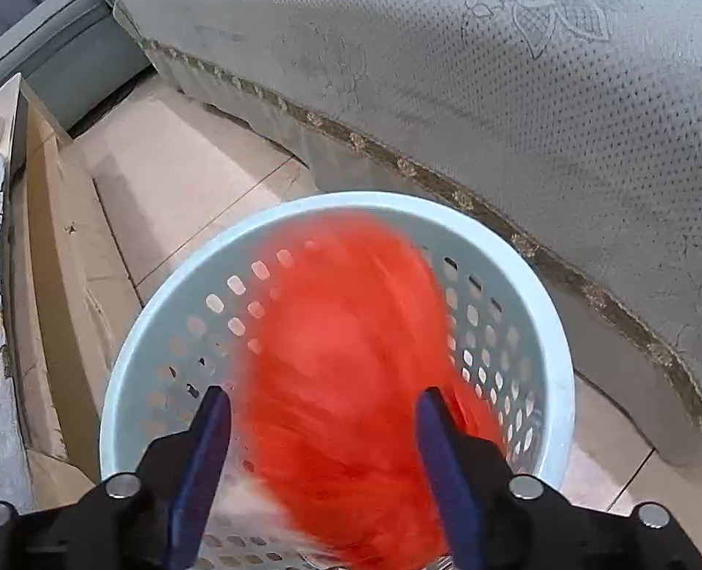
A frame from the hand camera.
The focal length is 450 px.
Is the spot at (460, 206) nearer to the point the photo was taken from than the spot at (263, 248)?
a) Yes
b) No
b
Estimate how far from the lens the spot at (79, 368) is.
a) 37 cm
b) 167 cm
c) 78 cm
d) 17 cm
a
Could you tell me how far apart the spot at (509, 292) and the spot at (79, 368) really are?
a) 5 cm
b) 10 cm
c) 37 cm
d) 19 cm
c
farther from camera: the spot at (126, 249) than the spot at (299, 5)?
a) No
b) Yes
b
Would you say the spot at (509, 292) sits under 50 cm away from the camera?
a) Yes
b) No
a
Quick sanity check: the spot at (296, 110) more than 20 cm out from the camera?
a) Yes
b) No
a
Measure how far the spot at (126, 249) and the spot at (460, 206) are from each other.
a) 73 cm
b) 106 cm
a
